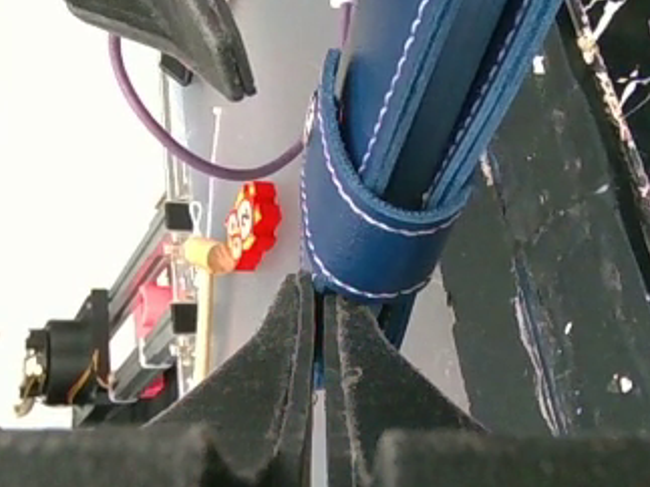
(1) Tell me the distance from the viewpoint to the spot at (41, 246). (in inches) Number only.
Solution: 86
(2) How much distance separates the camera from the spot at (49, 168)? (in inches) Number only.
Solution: 90
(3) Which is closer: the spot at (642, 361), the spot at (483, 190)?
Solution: spot at (642, 361)
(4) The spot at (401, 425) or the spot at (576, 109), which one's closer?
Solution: spot at (401, 425)
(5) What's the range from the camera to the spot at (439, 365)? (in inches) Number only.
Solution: 16
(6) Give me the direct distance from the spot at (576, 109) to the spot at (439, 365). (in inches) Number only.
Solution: 6
